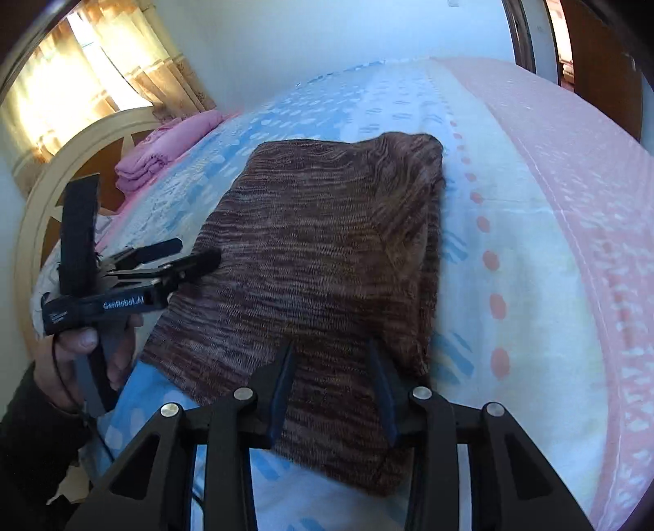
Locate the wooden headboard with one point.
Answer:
(61, 172)

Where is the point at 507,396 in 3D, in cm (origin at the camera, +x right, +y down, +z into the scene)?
(8.1, 5.3, 8.5)

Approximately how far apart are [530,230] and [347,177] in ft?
0.458

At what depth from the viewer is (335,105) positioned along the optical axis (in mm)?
426

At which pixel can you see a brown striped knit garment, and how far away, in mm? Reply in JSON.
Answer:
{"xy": [323, 262], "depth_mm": 142}

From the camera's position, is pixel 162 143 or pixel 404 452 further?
pixel 162 143

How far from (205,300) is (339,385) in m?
0.119

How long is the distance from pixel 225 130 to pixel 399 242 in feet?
2.979

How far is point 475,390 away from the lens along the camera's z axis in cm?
9.4

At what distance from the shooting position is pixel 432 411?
0.065 meters

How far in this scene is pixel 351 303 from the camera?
0.405 ft

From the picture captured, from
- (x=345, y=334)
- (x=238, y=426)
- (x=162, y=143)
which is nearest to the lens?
(x=238, y=426)

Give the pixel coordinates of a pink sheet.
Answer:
(572, 172)

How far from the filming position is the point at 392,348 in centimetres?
10.5

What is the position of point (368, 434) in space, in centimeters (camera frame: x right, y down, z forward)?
(1.7, 6.8, 9.7)

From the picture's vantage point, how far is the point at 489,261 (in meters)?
0.129

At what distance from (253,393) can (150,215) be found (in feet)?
1.937

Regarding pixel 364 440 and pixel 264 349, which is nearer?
pixel 364 440

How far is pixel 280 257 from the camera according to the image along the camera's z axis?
15.7cm

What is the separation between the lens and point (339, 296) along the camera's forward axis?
0.418ft
